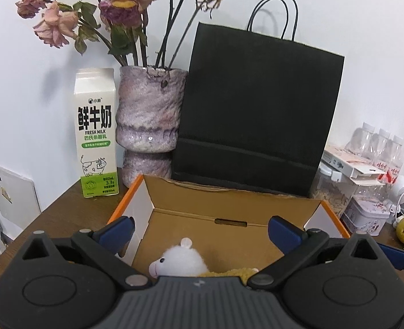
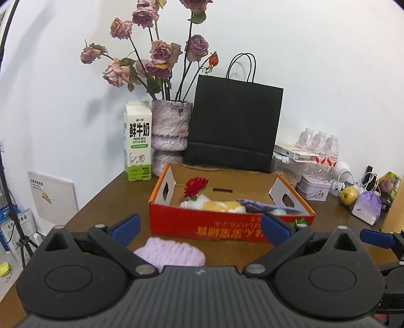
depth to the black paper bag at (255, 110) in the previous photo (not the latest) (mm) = 329
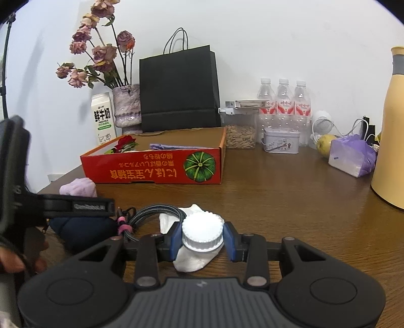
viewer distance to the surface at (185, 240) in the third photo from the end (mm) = 252
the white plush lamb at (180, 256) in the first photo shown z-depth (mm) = 228
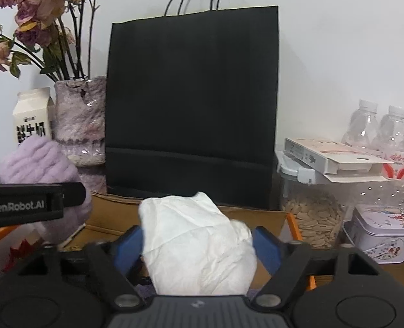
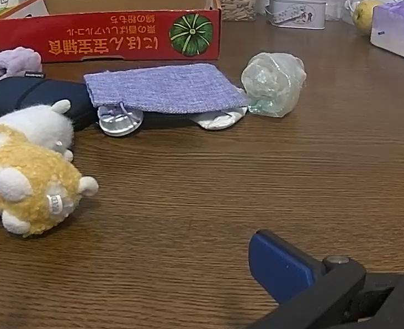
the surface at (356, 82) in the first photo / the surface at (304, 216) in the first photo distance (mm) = 328
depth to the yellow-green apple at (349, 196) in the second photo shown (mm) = 495
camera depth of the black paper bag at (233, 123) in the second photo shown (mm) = 523
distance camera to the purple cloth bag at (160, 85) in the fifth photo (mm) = 384
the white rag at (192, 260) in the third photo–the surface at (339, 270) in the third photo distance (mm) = 147
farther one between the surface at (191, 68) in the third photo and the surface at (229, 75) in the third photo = surface at (229, 75) in the third photo
